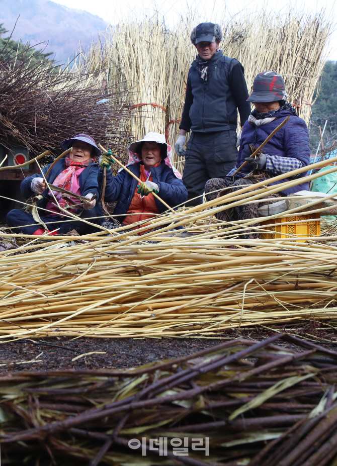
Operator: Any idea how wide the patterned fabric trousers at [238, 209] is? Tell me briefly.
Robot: Side to side, the width of the patterned fabric trousers at [238, 209] is about 1.4 ft.
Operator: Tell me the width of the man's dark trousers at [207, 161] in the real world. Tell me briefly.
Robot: The real-world width of the man's dark trousers at [207, 161] is close to 1.2 ft.
